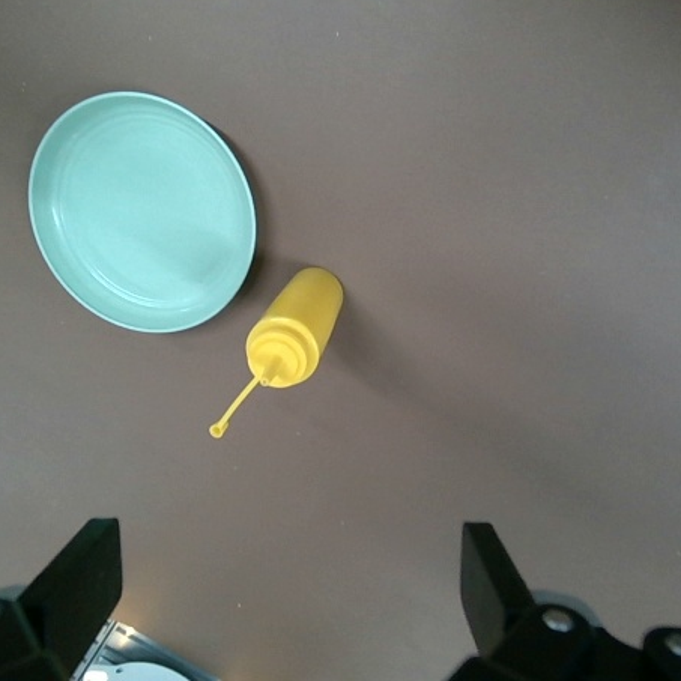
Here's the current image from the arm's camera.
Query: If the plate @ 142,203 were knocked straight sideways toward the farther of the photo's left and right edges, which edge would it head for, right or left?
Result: right
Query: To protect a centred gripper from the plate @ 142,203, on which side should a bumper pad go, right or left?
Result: left
